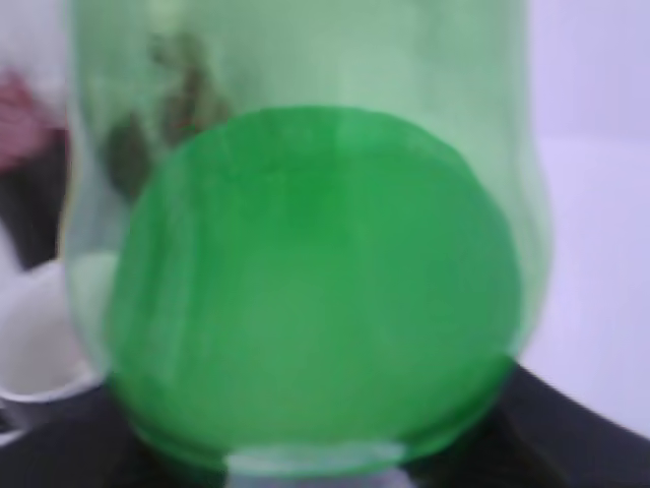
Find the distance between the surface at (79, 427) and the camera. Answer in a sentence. The image puts the surface at (79, 427) at a depth of 2.7 inches.
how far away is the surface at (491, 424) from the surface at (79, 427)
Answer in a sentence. The surface at (491, 424) lies at a distance from the surface at (79, 427) of about 2.2 inches.
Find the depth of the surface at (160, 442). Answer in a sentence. Seen from the camera, the surface at (160, 442) lies at a depth of 2.7 inches.
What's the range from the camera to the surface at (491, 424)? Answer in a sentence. From the viewpoint of this photo, the surface at (491, 424) is 2.7 inches away.
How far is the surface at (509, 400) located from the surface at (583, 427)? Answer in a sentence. Measured in 3D, the distance from the surface at (509, 400) to the surface at (583, 427) is 0.4 inches.
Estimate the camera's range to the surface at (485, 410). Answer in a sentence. The surface at (485, 410) lies at roughly 2.8 inches from the camera.
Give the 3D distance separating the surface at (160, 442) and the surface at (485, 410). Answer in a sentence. From the surface at (160, 442) to the surface at (485, 410) it is 1.8 inches.
